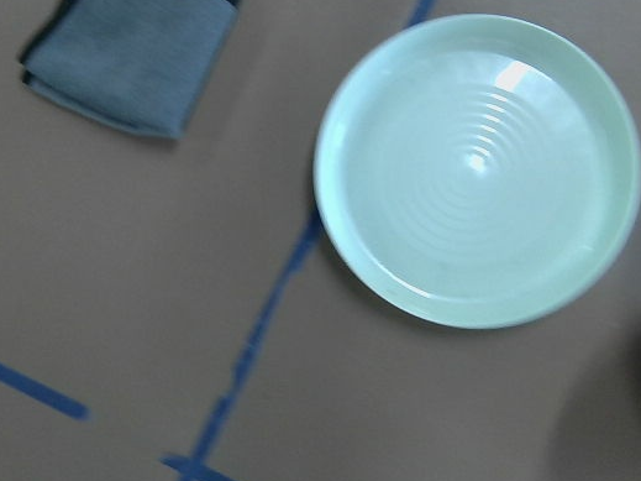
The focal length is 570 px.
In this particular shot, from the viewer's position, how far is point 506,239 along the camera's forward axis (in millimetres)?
340

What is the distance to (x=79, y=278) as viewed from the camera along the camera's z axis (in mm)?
358

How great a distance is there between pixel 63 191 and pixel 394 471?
0.871 ft

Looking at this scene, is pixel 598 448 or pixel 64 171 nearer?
pixel 598 448

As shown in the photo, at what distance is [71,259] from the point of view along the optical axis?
0.359 m

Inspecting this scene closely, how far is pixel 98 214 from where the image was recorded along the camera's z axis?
36.0 cm

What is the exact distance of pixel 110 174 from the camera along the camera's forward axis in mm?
361

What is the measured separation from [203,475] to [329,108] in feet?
0.761

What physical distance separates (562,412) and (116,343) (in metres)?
0.270

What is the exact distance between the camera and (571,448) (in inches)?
13.22

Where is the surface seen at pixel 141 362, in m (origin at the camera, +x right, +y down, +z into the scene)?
(-0.109, 0.074, 0.352)

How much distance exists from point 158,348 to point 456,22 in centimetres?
26.8

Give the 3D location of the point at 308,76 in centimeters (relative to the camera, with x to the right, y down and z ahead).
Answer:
(-0.8, -10.4, 35.8)

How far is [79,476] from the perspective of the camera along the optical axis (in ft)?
1.148

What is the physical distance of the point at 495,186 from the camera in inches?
13.51

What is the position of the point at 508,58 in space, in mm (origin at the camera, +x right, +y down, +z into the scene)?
(116, -112, 346)

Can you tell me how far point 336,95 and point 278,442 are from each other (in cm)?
21.0

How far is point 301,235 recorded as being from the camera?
1.155ft

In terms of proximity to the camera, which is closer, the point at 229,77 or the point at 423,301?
the point at 423,301

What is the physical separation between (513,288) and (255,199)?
16.4cm
